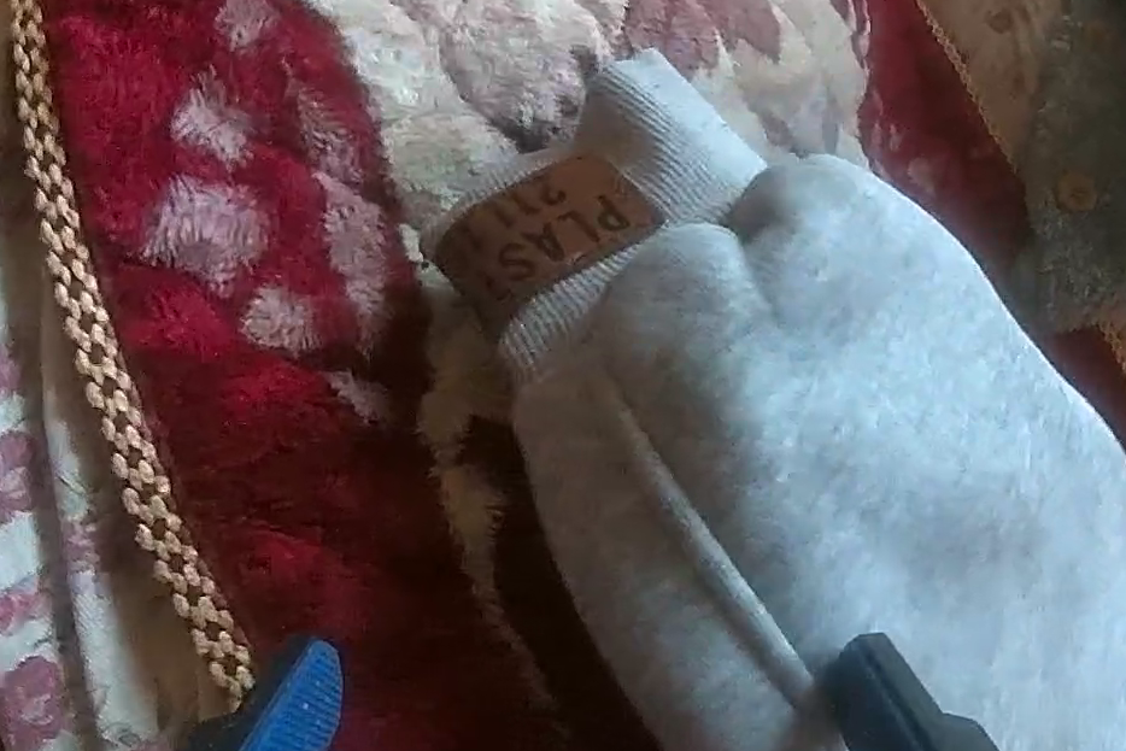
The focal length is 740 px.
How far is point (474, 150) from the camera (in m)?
0.204
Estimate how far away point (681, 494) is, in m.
0.117
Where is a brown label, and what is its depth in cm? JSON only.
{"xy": [569, 215], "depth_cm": 15.8}
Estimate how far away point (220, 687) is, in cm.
13.2
